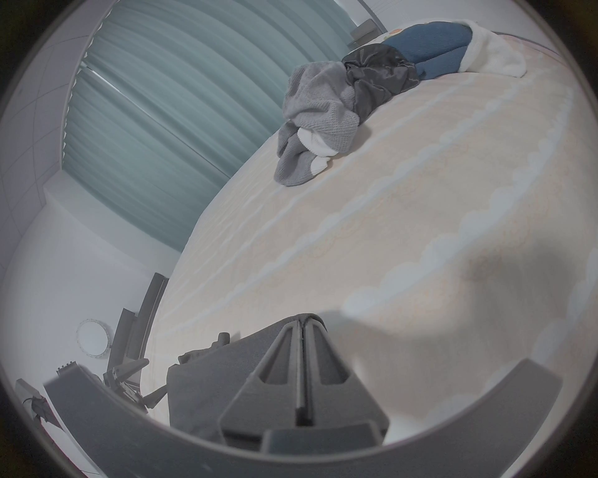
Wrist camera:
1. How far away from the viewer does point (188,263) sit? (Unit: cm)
approximately 56.5 centimeters
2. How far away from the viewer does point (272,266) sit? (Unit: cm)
approximately 17.4 centimeters
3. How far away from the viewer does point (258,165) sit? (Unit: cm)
approximately 56.5 centimeters
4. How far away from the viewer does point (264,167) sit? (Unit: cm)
approximately 47.2 centimeters
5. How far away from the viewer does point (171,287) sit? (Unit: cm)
approximately 63.7 centimeters
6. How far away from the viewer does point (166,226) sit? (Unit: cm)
approximately 180.1 centimeters
